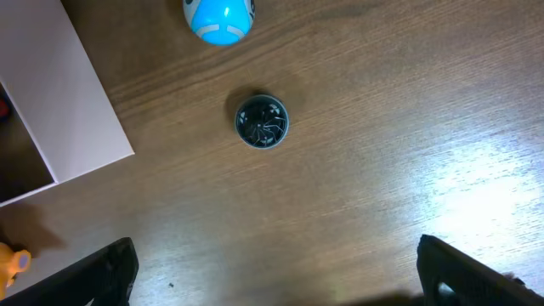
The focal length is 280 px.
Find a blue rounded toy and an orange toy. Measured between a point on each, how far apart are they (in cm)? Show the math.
Blue rounded toy: pixel (219, 18), depth ≈ 21.7 cm
Orange toy: pixel (14, 259), depth ≈ 36.1 cm
Offset across the image ≈ 38.7 cm
Depth offset = 36.1 − 21.7 = 14.4 cm
Distance = √(offset across the image² + depth offset²) = √(38.7² + 14.4²) = 41.3 cm
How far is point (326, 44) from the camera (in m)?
0.263
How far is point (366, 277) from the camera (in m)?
0.318
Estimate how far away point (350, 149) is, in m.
0.285
